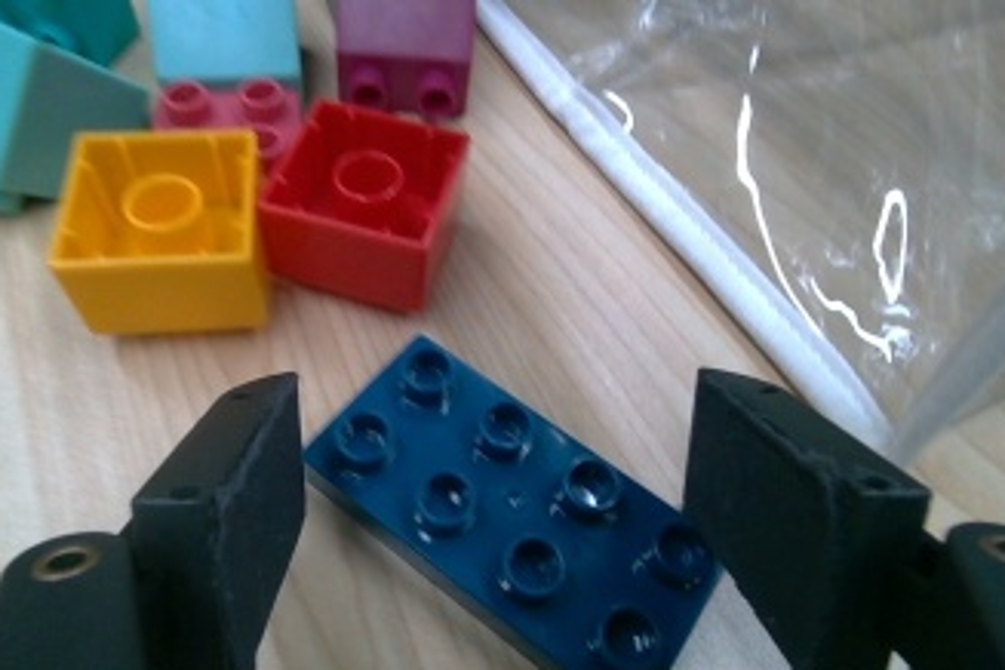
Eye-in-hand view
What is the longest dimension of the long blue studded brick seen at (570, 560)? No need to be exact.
around 59 mm

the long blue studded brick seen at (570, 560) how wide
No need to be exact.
around 30 mm

